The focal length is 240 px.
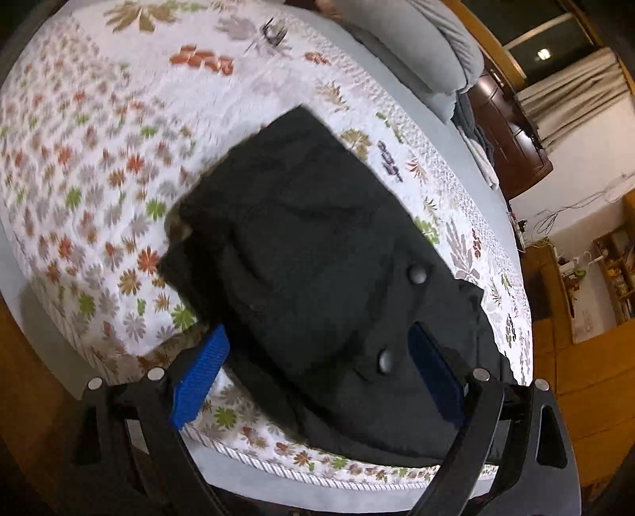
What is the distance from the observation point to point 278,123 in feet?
0.466

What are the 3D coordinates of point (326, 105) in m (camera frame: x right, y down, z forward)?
(0.010, -0.230, 0.307)

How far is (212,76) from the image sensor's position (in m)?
0.174

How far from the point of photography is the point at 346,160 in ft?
0.552

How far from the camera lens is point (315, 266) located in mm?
121

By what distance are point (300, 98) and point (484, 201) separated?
0.906 metres

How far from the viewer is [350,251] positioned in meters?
0.140

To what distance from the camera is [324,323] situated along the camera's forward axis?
11.7 centimetres

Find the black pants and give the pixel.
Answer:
(318,278)

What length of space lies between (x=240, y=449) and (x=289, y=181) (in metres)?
0.165

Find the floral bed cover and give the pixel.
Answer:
(99, 179)

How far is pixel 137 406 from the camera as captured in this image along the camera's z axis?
48 mm

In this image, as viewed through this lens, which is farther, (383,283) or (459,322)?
(459,322)

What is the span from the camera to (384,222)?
0.174 m

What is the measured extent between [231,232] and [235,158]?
52 millimetres

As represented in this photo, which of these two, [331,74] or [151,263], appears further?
[331,74]

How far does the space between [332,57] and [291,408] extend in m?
0.658

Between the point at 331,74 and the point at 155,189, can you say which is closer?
the point at 155,189

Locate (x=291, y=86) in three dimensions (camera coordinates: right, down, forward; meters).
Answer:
(-0.037, -0.237, 0.266)
